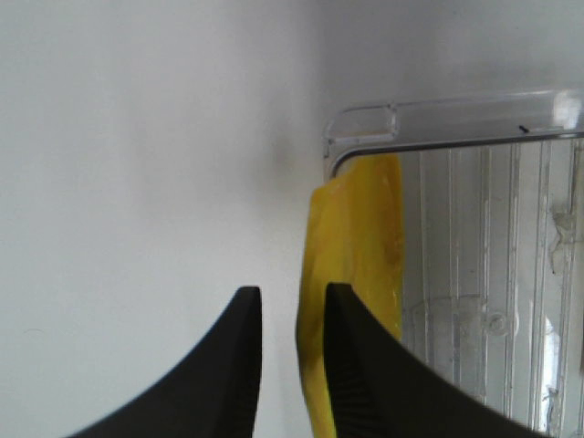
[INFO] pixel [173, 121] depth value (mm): 180
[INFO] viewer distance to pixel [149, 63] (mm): 176
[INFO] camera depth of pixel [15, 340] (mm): 207
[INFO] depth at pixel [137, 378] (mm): 209
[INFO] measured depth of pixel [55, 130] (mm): 184
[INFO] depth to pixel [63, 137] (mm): 184
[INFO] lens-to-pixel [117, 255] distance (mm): 195
